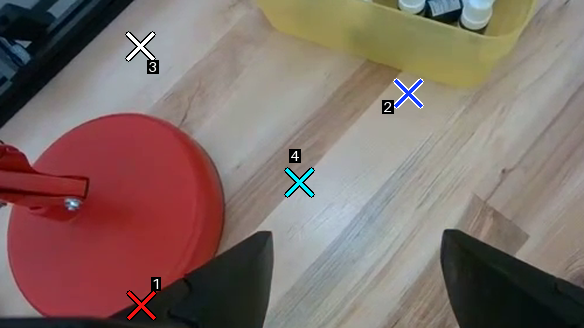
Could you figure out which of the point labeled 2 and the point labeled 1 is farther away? point labeled 2
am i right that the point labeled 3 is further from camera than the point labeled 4 yes
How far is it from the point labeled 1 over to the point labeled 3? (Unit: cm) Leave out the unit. 30.4
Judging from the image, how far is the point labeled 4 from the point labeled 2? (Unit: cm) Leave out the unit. 9.7
